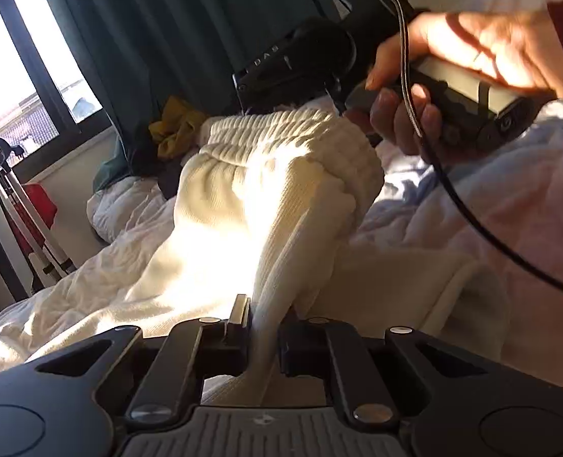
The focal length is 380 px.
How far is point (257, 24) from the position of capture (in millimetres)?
1681

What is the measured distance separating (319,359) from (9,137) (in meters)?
1.881

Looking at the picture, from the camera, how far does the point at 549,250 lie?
0.701ft

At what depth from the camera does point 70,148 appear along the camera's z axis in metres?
1.486

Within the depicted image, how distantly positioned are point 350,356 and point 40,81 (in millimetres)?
1879

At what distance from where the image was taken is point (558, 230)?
0.725 ft

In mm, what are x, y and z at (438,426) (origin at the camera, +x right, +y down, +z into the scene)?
(28, 35, 56)

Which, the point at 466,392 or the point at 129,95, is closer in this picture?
the point at 466,392

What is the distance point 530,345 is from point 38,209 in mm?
1579

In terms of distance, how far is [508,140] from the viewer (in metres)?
0.197

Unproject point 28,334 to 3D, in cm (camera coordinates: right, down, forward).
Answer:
(-33.6, 14.7, 41.2)

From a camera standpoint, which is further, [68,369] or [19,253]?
[19,253]

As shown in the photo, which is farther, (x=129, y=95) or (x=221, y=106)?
(x=221, y=106)

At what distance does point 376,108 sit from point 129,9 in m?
1.610

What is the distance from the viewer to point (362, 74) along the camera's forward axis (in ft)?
0.767

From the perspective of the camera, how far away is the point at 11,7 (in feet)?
4.087

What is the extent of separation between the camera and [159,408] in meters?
0.061

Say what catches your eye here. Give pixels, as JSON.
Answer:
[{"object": "black cable", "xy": [487, 232]}, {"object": "cream sweatpants", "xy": [260, 215]}, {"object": "ribbed waistband", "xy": [276, 128]}]
